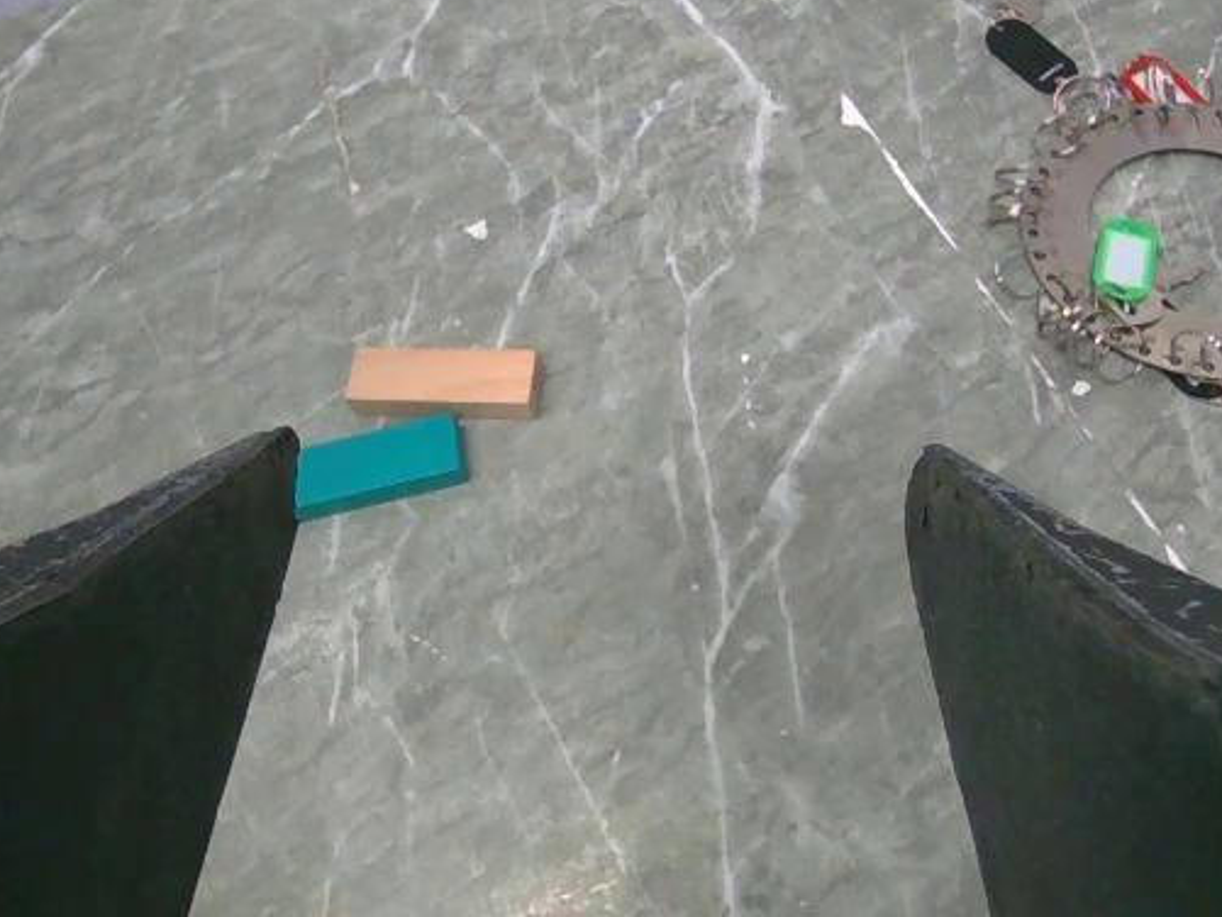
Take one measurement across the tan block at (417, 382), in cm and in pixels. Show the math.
Actual span ≈ 7.6 cm
Opposite edges: (350, 381), (537, 384)
Apparent span = √((537 - 350)² + (384 - 381)²) = 187 px
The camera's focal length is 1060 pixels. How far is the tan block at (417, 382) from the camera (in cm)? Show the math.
Distance from the camera = focal length · actual span / apparent span = 1060 · 7.6 / 187 = 43.1 cm
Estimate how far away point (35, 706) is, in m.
0.09
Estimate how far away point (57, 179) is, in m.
0.52
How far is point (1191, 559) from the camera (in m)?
0.36
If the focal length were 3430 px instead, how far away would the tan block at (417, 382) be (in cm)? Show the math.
Distance from the camera = focal length · actual span / apparent span = 3430 · 7.6 / 187 = 139.4 cm
